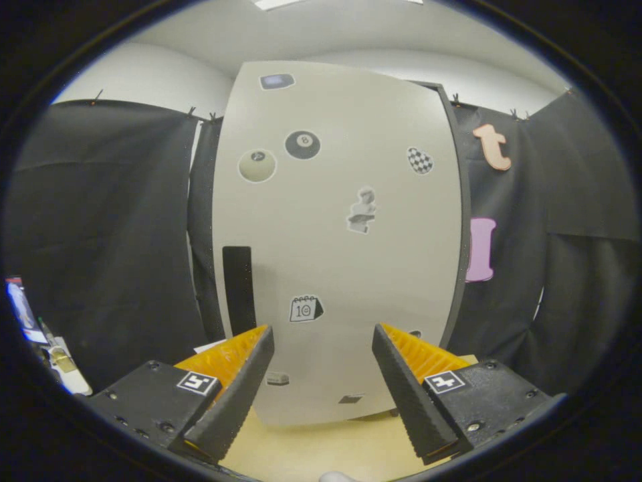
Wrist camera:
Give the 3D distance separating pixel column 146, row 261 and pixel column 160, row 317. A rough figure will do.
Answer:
About 316 mm.
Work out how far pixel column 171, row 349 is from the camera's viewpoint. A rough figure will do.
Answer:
About 789 mm.
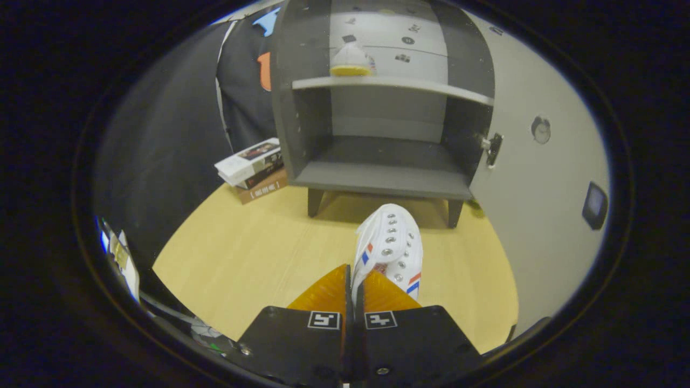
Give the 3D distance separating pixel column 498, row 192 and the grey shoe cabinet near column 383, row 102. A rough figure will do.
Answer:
About 414 mm.
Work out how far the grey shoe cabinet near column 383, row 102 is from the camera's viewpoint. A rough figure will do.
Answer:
About 434 mm.
